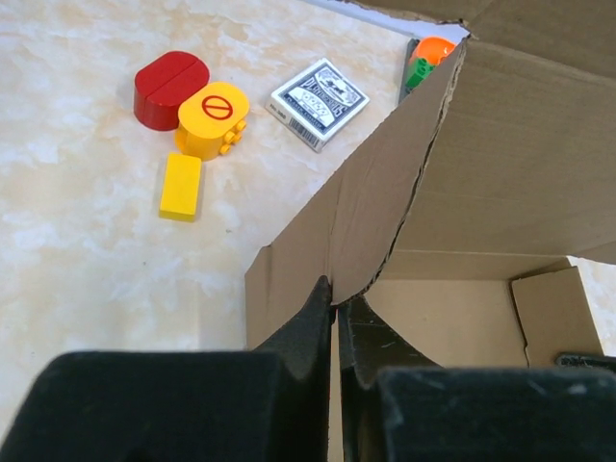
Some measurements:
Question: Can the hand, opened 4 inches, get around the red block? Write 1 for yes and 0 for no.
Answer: 1

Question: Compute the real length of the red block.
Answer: It comes to about 2.7 inches.

